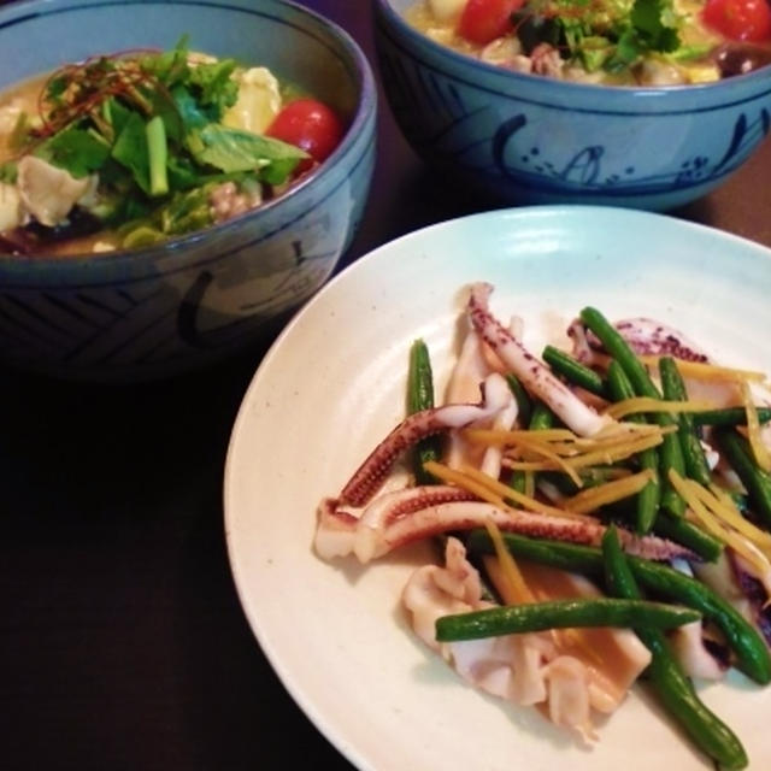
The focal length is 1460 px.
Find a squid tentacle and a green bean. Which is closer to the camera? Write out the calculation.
Squid tentacle: at (531, 368), depth ≈ 46.9 cm
Green bean: at (561, 617), depth ≈ 40.9 cm
Depths: 40.9 < 46.9
Closer: green bean
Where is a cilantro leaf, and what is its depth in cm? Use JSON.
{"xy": [247, 152], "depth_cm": 47.7}
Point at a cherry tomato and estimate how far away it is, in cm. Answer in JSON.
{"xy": [307, 128], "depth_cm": 50.4}
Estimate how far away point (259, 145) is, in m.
0.479
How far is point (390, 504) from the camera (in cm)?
43.5
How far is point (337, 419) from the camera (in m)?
0.469
